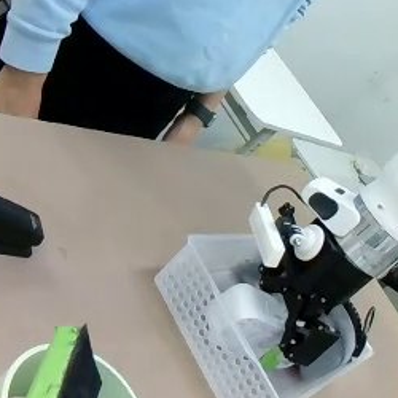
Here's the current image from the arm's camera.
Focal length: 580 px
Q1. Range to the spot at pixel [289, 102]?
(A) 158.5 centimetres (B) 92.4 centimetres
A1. (A)

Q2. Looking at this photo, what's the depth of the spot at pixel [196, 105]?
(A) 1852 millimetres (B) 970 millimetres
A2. (B)

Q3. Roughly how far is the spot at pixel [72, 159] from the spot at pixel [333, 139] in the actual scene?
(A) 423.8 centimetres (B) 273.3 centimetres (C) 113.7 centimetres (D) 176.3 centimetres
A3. (C)

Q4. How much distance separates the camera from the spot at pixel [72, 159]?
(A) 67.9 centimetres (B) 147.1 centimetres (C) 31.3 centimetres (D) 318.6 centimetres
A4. (A)

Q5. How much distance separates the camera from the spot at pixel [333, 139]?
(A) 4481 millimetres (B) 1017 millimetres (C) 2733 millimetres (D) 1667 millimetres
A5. (D)

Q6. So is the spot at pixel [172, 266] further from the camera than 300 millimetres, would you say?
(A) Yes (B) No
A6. (A)

